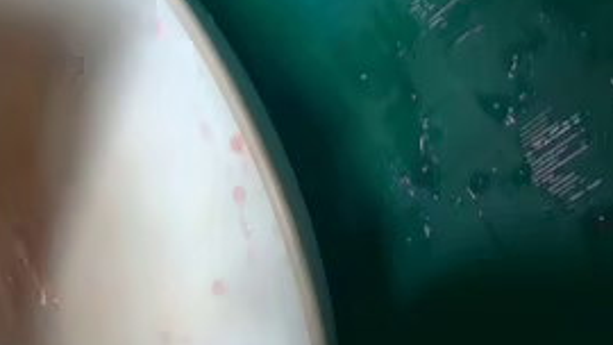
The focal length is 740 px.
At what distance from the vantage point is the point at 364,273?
0.345ft

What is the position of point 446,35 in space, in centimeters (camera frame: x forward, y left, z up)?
(9.5, -1.8, 1.8)

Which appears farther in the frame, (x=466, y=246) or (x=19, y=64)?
(x=19, y=64)

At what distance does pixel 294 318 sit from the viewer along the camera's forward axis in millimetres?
106

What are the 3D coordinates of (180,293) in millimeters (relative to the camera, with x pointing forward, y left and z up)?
(113, 19, -18)

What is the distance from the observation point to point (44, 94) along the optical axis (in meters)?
0.118

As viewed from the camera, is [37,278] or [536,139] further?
[37,278]

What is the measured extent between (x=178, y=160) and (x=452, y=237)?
1.63 inches

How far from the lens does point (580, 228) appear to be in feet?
0.302

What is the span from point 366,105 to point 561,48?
0.027m

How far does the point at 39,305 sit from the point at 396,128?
0.221ft

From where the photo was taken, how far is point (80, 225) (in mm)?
119

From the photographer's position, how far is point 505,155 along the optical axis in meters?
0.094

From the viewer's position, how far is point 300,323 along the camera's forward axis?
0.347 feet

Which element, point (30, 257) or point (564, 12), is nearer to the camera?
point (564, 12)

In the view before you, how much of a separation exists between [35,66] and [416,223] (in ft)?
0.214

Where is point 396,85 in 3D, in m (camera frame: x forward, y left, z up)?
(0.099, -0.012, 0.012)

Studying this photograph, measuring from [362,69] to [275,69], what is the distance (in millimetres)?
13

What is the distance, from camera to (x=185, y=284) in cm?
11.3

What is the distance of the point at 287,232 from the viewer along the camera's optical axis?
0.104m
